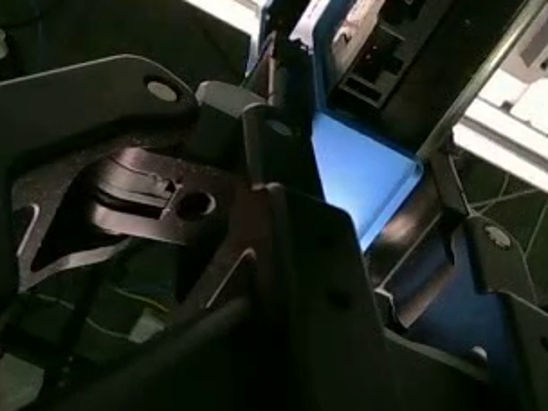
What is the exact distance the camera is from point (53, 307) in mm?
1593

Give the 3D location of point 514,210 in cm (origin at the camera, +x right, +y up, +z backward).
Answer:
(50.8, -0.9, -149.8)

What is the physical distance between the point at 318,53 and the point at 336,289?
8.2 cm

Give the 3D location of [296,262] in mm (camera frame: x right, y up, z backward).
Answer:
(3, -7, -87)

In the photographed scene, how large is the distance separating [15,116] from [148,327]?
1.638 m

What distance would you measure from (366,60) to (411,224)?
0.032 metres

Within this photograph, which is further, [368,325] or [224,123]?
[224,123]

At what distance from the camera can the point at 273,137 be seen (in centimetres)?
11.4

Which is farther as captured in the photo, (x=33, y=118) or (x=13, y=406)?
(x=33, y=118)

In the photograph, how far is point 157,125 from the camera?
10.5 centimetres

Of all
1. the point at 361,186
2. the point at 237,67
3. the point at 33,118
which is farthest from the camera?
the point at 237,67

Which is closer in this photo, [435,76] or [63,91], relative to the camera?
[63,91]

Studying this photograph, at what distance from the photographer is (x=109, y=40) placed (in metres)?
1.312

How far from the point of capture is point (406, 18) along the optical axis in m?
0.131

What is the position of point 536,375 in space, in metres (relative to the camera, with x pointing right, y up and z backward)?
(0.033, -0.021, -0.090)

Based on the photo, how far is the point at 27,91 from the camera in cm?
9.5

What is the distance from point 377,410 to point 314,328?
1.1 centimetres

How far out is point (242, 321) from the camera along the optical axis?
0.085 metres

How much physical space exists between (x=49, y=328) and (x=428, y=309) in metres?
1.603

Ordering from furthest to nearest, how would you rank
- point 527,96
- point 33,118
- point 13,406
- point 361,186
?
point 527,96, point 361,186, point 33,118, point 13,406

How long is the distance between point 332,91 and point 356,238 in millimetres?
49

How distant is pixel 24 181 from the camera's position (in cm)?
8.6

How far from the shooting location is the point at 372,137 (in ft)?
0.440
